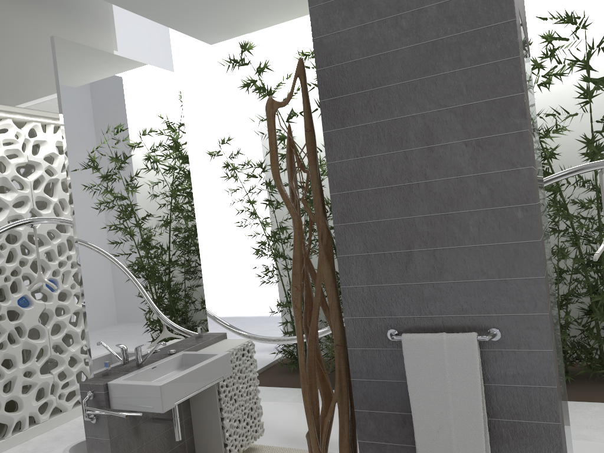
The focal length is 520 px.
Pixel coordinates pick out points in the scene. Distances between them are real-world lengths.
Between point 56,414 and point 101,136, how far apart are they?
3491 millimetres

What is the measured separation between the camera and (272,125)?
2.40 meters

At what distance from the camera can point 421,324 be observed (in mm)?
2097

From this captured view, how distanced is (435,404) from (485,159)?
951mm

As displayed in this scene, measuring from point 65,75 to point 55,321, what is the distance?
10.5 feet

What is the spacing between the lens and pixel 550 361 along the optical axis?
1.89m

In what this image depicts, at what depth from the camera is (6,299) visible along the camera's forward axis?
4.97 meters

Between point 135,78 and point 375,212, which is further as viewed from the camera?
point 135,78

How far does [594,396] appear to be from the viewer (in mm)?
4609

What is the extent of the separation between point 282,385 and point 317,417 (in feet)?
11.8

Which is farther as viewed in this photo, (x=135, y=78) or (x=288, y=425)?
(x=288, y=425)

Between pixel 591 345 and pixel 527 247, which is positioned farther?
pixel 591 345

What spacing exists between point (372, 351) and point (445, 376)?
0.33 meters

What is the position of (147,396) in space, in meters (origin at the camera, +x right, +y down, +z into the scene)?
(-0.83, 0.91, 2.81)

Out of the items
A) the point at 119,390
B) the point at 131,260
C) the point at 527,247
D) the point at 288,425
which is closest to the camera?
the point at 527,247

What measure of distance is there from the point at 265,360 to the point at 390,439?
4928mm

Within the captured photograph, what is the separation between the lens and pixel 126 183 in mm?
3393

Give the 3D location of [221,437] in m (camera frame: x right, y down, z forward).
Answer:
(-0.53, 1.39, 3.44)

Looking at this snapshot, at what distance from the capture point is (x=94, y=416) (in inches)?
116

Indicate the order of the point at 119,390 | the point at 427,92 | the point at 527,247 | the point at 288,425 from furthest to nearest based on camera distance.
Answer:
the point at 288,425 > the point at 119,390 > the point at 427,92 > the point at 527,247

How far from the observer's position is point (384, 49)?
2097 mm

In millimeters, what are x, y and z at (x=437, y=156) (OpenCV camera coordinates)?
(527, -273, 2028)

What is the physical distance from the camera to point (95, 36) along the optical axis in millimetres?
5699
